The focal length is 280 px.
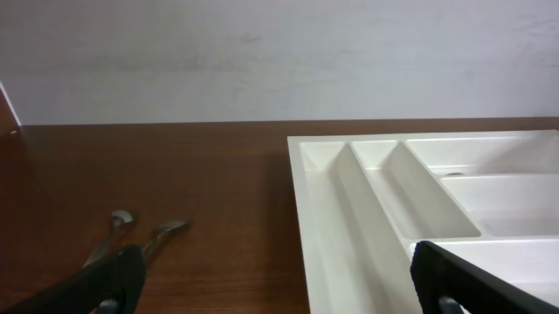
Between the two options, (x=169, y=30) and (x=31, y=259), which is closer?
(x=31, y=259)

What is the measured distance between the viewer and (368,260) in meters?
0.302

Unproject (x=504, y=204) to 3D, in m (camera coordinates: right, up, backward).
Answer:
(0.292, -0.061, -0.366)

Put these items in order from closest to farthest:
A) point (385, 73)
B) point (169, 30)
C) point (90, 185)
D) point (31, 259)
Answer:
point (31, 259), point (90, 185), point (169, 30), point (385, 73)

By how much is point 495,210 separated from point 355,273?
0.221 metres

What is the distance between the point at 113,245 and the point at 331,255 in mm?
246

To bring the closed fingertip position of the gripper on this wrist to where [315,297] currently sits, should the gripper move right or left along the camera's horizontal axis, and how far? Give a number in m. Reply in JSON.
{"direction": "right", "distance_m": 0.028}

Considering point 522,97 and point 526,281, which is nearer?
point 526,281

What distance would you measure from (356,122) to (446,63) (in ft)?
0.700

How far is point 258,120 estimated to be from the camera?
2.033 feet

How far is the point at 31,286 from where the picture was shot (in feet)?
0.905

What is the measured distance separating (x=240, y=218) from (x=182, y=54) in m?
0.368

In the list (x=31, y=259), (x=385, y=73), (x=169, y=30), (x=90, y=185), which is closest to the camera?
(x=31, y=259)

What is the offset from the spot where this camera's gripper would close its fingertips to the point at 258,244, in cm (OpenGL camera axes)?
(-2.4, -6.5, -22.6)

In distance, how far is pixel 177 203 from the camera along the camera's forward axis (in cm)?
38.3

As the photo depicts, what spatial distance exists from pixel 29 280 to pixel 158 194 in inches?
6.26

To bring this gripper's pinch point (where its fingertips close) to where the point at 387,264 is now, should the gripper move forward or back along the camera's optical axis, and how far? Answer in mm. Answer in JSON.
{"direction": "forward", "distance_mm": 180}

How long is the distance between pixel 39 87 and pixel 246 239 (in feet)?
1.856

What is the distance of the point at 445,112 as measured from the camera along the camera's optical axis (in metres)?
0.621

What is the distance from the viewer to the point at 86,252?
0.312 m

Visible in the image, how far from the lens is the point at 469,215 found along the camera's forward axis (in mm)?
286

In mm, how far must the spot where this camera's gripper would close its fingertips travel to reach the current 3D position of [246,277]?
209

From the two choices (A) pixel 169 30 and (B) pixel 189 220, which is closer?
(B) pixel 189 220

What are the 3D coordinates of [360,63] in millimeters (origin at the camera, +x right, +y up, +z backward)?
(161, 191, -569)

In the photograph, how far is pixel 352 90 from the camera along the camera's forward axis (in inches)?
23.38

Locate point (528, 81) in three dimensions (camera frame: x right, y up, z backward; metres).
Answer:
(0.526, 0.161, -0.593)

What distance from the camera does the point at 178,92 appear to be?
0.586 meters
